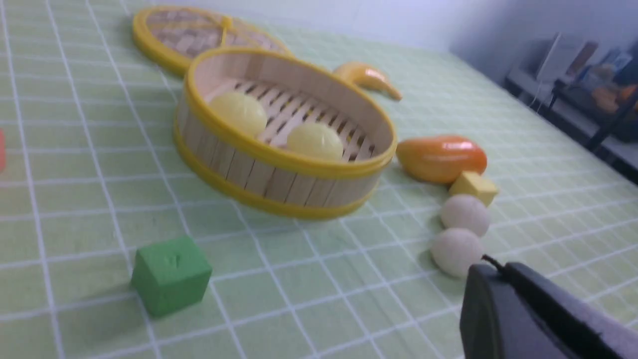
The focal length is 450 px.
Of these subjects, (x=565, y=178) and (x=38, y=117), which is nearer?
(x=38, y=117)

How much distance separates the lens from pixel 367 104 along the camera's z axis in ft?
1.710

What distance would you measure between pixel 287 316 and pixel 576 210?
0.534 metres

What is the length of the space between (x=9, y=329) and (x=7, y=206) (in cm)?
10.0

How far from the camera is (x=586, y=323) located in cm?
8.9

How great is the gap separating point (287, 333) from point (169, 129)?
0.247 meters

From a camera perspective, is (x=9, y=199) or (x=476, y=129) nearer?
(x=9, y=199)

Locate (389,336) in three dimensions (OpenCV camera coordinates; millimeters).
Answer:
(51, 115, 343)

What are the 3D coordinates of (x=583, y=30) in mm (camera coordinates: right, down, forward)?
(860, -509, 1483)

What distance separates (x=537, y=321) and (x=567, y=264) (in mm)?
509

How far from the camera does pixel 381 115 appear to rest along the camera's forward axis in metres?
0.506

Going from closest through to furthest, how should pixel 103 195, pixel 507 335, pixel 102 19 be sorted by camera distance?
pixel 507 335, pixel 103 195, pixel 102 19

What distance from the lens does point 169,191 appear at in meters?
0.381

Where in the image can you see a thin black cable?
[491,261]

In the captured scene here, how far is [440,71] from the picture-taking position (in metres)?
1.021

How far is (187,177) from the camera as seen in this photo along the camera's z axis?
1.320 ft

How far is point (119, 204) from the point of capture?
13.68 inches

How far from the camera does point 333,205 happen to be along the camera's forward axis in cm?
40.3
